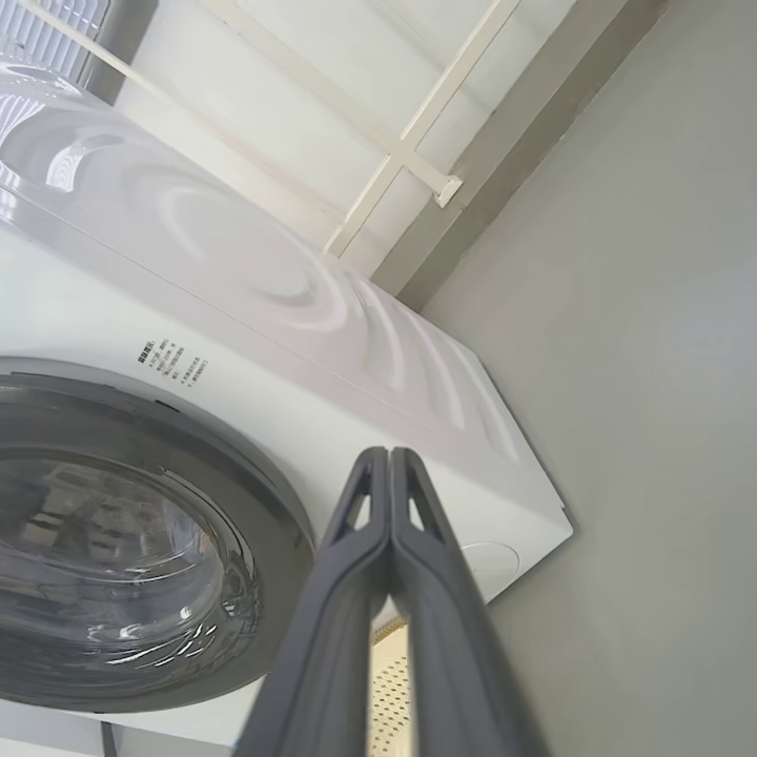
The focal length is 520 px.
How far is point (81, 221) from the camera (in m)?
0.40
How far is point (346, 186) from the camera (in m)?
1.31
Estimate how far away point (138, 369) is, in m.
0.41
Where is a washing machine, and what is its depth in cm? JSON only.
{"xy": [58, 382], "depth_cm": 38.3}
